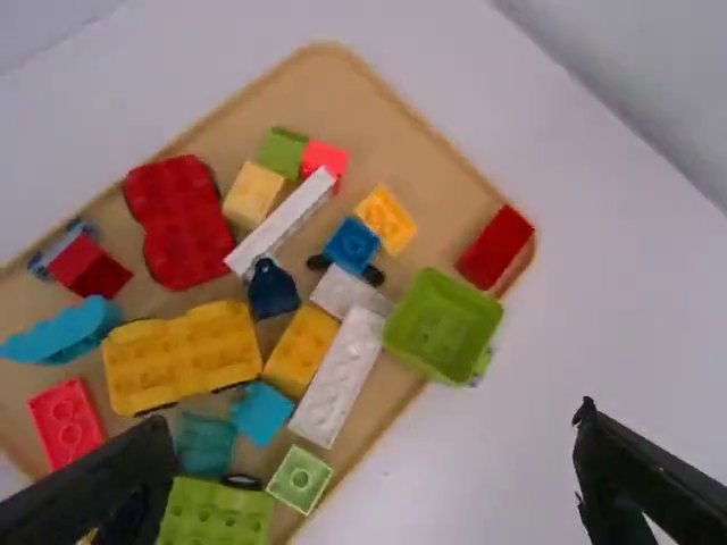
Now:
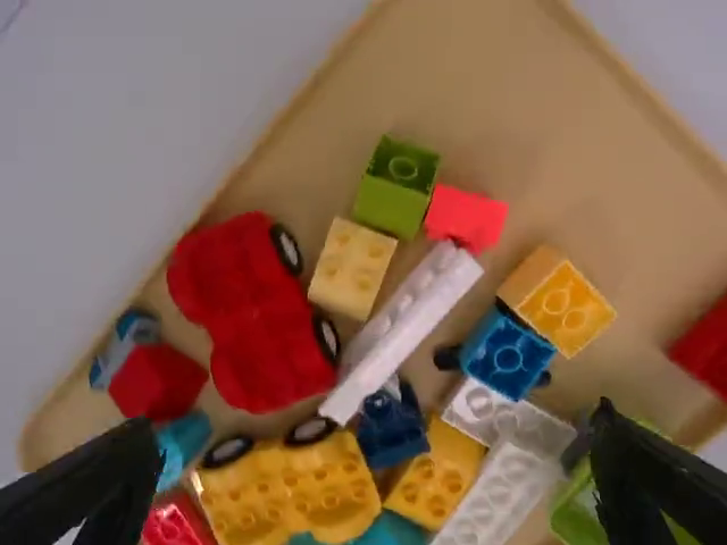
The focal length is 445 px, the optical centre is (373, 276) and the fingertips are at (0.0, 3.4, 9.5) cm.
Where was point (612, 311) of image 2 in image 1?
[415, 225]
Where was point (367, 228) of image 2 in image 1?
[266, 168]
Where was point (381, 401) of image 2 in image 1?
[267, 268]
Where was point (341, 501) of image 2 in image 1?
[230, 357]
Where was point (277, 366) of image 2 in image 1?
[194, 250]
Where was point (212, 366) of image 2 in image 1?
[144, 250]
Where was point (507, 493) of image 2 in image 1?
[357, 351]
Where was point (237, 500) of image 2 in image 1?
[140, 359]
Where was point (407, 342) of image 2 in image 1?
[287, 219]
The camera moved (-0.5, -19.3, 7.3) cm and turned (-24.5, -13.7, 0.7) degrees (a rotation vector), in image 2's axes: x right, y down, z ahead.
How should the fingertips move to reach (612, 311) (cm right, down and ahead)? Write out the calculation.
In image 1: (415, 225)
Lens distortion: small
With the camera's turn undone = (415, 225) rotated by (24.5, 13.7, -0.7) degrees = (544, -5)
Shift in y = -5 - 311 = -316 px
Pixels from centre = -5 - 276 = -281 px
Depth = (focal length * move down - pixels from centre * move ahead) / shift = (445 * (-19.3) - (-281) * 7.3) / (-316) = (-8588.5 - (-2051.3)) / (-316) = -6537.2 / (-316) = 20.7 cm
Right of the camera = (x - centre x) * depth / focal length = (612 - 373) * 20.7 / 445 = 11.1 cm
Down from the camera = (y - centre y) * depth / focal length = (311 - 276) * 20.7 / 445 = 1.6 cm
Offset = (right, down, depth) - fingertips = (11.1, 1.6, 20.7) - (0.0, 3.4, 9.5) = (11.1, -1.8, 11.2) cm
If I closed now, would that point be between the fingertips? no
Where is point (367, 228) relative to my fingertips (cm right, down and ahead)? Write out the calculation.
In image 1: (266, 168)
Lens distortion: small
With the camera's turn undone = (266, 168) rotated by (24.5, 13.7, -0.7) degrees = (362, -65)
Shift in y = -65 - 228 = -293 px
Pixels from centre = -65 - 276 = -341 px
Depth = (focal length * move down - pixels from centre * move ahead) / shift = (445 * (-19.3) - (-341) * 7.3) / (-293) = (-8588.5 - (-2489.3)) / (-293) = -6099.2 / (-293) = 20.8 cm
Right of the camera = (x - centre x) * depth / focal length = (367 - 373) * 20.8 / 445 = -0.3 cm
Down from the camera = (y - centre y) * depth / focal length = (228 - 276) * 20.8 / 445 = -2.2 cm
Offset = (right, down, depth) - fingertips = (-0.3, -2.2, 20.8) - (0.0, 3.4, 9.5) = (-0.3, -5.6, 11.3) cm
If I closed now, would that point be between the fingertips? no
